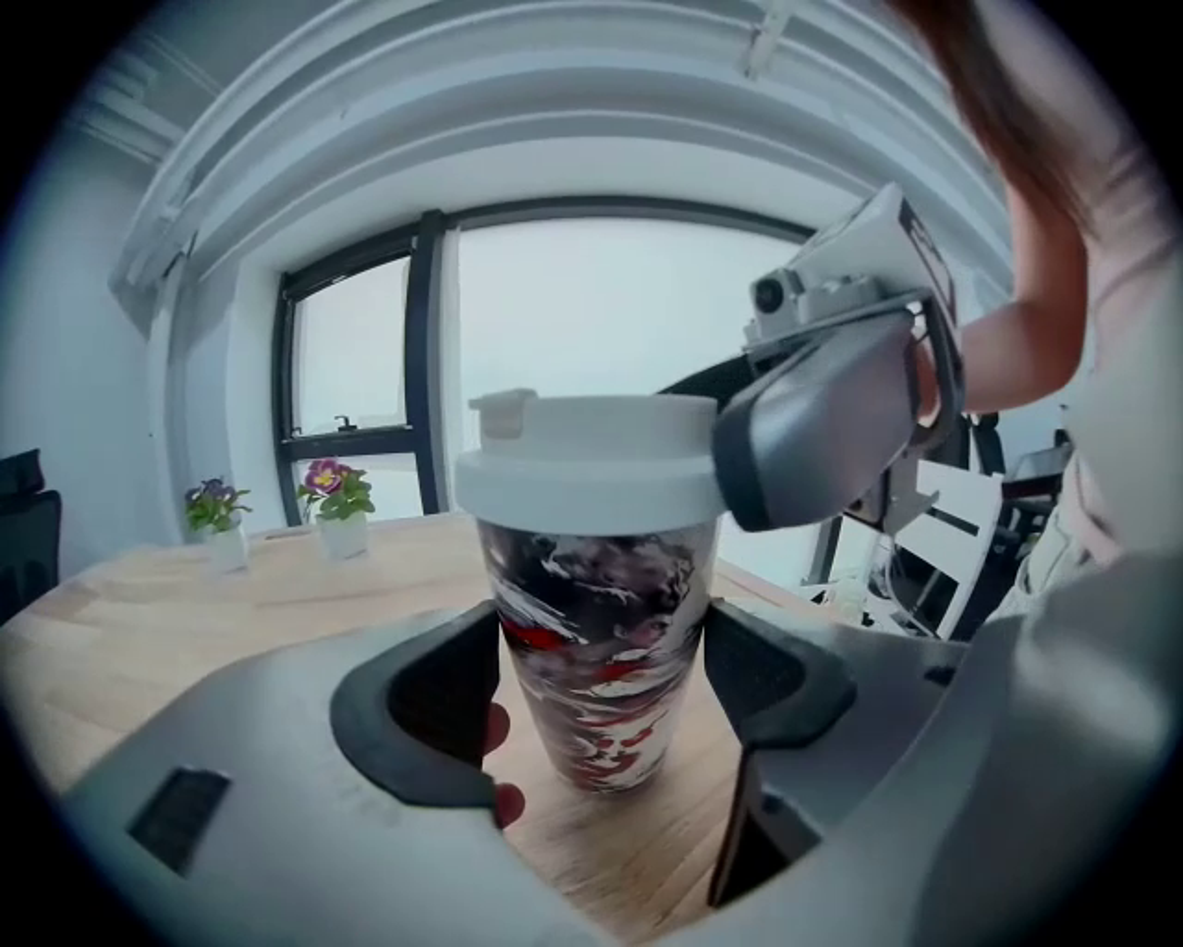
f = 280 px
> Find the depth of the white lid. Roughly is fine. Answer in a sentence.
From where the picture was taken, the white lid is about 4 centimetres away.
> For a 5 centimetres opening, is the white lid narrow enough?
yes
